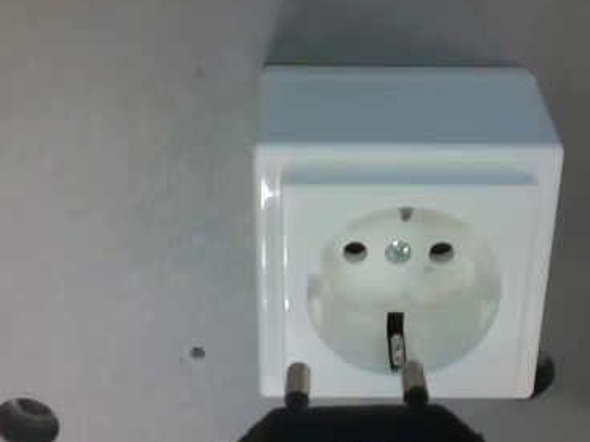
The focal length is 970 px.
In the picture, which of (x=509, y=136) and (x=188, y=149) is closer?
(x=509, y=136)

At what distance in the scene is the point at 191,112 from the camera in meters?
0.234

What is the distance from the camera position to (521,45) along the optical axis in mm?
224

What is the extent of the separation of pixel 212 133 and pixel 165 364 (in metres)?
0.070

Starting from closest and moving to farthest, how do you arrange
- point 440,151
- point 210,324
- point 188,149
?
point 440,151, point 188,149, point 210,324

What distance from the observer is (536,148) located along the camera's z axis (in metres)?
0.187

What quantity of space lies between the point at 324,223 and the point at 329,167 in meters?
0.011

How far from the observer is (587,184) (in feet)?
0.785

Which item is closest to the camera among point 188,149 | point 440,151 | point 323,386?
point 440,151

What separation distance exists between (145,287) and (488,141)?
0.108 m

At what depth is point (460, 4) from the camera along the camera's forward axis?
220 millimetres

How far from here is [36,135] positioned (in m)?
0.238

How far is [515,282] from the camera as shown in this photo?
19.6cm

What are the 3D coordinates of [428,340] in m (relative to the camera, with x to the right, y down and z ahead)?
(0.030, 0.026, 0.212)

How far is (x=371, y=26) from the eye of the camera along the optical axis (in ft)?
0.733

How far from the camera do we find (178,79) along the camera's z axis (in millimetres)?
231

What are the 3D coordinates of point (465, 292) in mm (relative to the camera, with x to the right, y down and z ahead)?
(37, 16, 210)

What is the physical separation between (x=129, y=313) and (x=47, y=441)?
0.052m

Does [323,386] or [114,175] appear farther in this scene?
[114,175]

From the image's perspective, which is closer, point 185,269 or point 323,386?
point 323,386

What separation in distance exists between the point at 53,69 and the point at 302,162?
7.5 centimetres

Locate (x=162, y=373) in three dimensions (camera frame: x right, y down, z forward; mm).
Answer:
(-37, 42, 270)

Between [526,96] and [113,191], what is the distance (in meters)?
0.104
